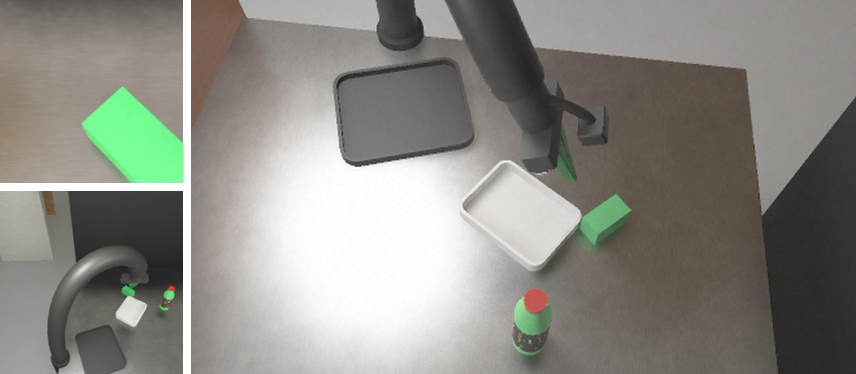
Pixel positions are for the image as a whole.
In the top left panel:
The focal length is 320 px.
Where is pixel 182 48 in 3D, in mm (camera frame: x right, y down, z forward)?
(78, -37, 271)

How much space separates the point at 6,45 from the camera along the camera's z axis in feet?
0.95

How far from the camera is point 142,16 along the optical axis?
287 mm

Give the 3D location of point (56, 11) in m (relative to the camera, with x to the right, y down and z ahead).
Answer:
(-0.032, -0.073, 0.298)

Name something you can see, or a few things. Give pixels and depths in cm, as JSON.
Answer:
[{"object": "block", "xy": [141, 146], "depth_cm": 20.5}]

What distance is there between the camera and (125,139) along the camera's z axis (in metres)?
0.21

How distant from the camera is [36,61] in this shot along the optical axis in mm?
281

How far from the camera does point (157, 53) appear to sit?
27.2 cm

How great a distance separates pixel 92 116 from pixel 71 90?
57 mm

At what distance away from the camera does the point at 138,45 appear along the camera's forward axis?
0.907 feet

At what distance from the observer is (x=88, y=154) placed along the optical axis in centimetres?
24.6

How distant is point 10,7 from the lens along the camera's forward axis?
1.002 ft
